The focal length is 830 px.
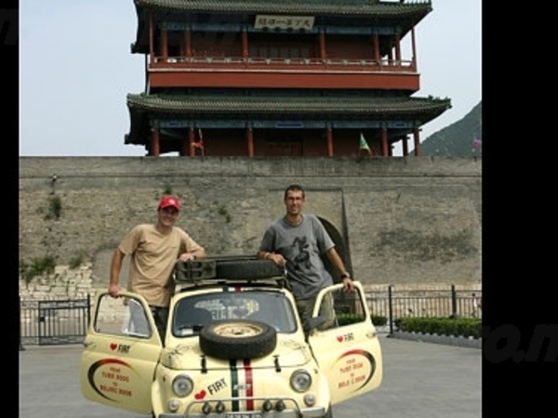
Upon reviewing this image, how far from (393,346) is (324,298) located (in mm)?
8601

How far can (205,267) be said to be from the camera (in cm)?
521

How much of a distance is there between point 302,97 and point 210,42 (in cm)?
380

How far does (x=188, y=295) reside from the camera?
16.8 ft

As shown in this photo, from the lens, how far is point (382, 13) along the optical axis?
28777 mm

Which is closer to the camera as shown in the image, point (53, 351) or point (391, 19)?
point (53, 351)

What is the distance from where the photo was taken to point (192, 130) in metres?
27.4

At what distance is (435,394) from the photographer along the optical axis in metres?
7.19

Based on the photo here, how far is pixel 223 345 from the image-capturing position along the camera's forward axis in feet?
14.8

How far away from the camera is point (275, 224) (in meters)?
5.72

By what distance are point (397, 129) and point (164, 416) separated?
25.6 m

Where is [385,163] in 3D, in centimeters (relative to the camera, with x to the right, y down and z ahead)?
(336, -142, 2632)

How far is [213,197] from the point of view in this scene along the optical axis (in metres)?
25.0

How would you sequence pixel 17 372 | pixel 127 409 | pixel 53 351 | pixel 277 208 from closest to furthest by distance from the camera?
pixel 17 372 → pixel 127 409 → pixel 53 351 → pixel 277 208

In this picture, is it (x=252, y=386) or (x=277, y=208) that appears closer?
(x=252, y=386)

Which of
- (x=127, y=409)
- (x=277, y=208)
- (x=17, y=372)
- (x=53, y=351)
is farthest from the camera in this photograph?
(x=277, y=208)

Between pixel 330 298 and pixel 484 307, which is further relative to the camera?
pixel 330 298

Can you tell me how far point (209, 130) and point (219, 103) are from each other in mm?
1706

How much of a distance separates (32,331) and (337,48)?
15.2 metres

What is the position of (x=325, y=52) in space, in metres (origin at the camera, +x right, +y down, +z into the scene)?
(1.66, -5.53, 29.37)

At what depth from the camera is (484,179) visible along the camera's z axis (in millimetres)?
4114

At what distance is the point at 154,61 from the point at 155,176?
4811 millimetres

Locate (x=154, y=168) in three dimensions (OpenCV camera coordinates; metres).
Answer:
(-3.71, -1.21, 24.73)
